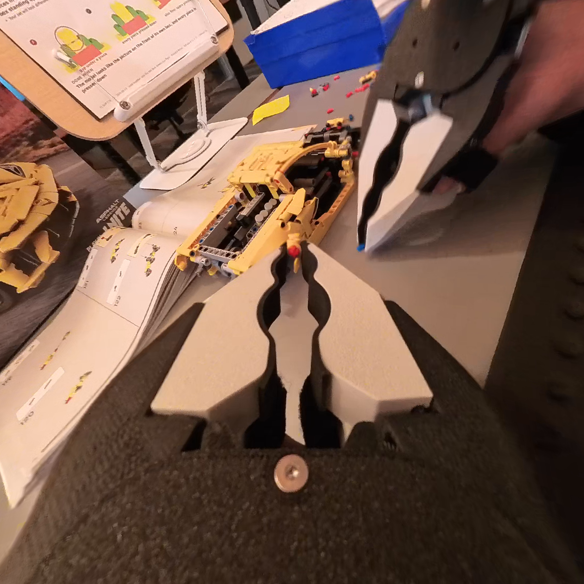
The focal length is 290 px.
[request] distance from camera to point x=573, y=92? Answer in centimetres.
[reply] Estimated at 15 centimetres.
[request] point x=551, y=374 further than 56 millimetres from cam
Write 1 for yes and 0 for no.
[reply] 1
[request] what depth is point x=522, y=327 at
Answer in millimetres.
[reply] Looks like 147 millimetres.
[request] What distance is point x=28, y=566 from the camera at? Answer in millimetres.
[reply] I'd say 46 millimetres.
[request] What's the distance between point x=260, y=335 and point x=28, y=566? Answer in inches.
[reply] Best guess: 2 inches.
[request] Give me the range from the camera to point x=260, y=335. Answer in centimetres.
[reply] About 8 centimetres.
